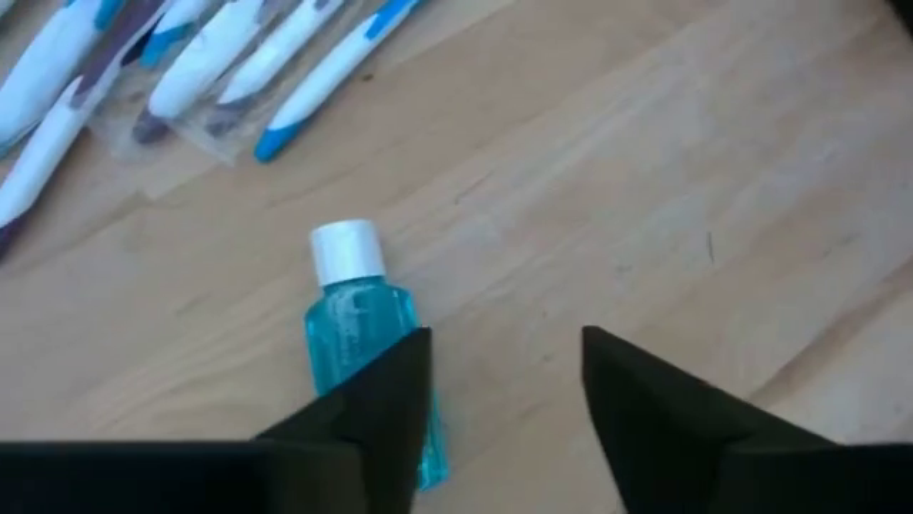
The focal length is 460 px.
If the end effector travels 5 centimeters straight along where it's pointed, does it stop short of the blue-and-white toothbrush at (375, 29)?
Yes

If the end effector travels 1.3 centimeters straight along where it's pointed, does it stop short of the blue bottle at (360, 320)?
Yes

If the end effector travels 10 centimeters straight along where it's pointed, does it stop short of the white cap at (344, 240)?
No

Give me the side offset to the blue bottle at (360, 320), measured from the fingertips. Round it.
4 centimeters left

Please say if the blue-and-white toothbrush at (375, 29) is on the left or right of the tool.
Left

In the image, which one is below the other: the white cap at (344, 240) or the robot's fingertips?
The robot's fingertips

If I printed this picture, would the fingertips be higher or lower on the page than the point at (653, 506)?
Higher

